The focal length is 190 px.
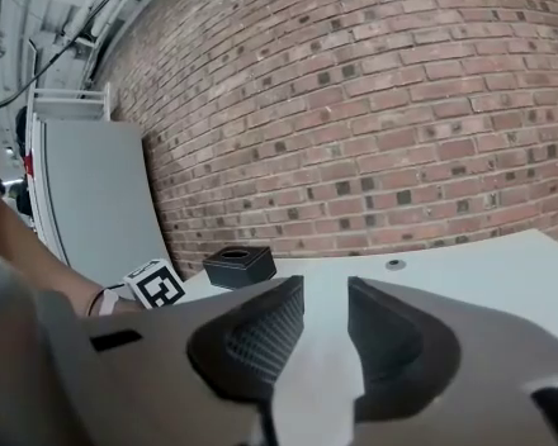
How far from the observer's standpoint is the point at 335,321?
0.378m

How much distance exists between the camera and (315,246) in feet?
2.218

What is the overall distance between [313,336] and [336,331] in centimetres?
4.6

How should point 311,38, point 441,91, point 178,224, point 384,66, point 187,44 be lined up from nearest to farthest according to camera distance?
1. point 441,91
2. point 384,66
3. point 311,38
4. point 187,44
5. point 178,224

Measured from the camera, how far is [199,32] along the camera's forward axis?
0.622 metres

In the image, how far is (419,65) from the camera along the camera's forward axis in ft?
1.047

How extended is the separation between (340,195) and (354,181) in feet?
0.209

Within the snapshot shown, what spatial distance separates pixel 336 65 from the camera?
43.3 centimetres

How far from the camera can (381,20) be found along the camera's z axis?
1.026 ft

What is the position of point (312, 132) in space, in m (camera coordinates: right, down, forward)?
(0.098, -0.281, 0.543)

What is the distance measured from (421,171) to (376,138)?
166mm

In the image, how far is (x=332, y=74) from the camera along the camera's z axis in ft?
1.470

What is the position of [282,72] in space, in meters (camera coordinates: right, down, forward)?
(-0.012, -0.494, 0.521)

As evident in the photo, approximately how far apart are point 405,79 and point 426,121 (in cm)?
13.8

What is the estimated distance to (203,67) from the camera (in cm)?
66.7

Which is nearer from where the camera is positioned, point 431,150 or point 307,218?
point 431,150

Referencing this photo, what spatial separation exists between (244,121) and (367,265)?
650 mm

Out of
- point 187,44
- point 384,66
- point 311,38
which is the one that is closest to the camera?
point 384,66

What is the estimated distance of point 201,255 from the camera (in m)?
1.028

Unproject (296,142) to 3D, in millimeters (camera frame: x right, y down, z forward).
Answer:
(49, -259, 581)

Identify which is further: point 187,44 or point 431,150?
point 187,44

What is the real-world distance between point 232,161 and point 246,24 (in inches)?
21.85

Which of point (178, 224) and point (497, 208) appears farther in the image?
point (178, 224)
